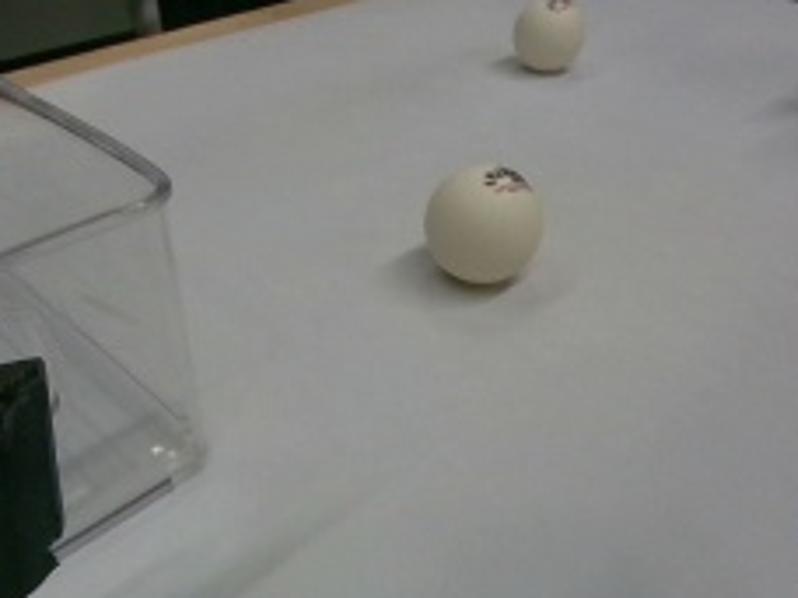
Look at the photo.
Q1. To put the white ball located at 547,22 at the image centre by sliding the object itself, should it move left or right?
A1. left

Q2. After exchanging the positions of the white ball located at 547,22 and the ping-pong ball located at 481,225, would the camera see the ping-pong ball located at 481,225 as the more distant of the two?
A2. yes

